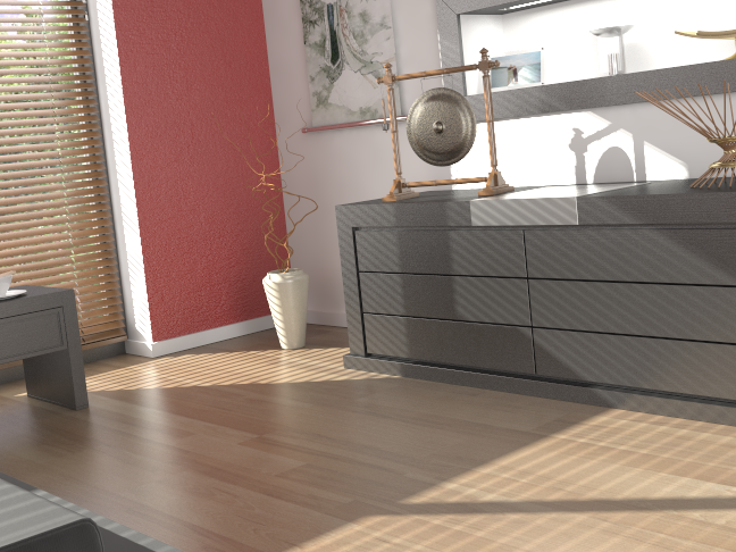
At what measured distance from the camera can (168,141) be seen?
14.3 feet

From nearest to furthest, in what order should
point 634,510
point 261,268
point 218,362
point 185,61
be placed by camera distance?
point 634,510
point 218,362
point 185,61
point 261,268

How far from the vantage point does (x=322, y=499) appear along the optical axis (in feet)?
7.89

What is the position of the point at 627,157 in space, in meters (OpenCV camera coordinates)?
(0.87, -0.40, 3.42)

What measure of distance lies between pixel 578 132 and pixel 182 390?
1.69 meters

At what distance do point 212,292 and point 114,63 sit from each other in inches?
43.3

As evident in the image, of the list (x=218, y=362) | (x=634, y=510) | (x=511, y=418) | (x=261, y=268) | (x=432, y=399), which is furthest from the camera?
(x=261, y=268)

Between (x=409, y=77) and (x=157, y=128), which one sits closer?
(x=409, y=77)

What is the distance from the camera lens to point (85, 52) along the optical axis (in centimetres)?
425

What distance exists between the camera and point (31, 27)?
4084 mm

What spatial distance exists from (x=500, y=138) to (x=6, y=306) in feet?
6.14

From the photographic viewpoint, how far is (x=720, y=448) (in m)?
2.51

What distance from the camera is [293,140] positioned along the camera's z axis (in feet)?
15.3

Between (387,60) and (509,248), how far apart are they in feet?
4.33

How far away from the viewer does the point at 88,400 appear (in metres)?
3.53

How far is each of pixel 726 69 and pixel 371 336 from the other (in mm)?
1477

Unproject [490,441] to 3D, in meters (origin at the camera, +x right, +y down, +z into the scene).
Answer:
(0.32, 0.44, 2.73)

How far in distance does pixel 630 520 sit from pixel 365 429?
0.99 m

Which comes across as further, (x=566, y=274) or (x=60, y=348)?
(x=60, y=348)

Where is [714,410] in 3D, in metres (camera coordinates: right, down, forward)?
(0.91, 0.35, 2.70)

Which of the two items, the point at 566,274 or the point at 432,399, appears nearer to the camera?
the point at 566,274

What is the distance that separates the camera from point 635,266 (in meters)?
2.82

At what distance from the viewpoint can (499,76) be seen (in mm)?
3845
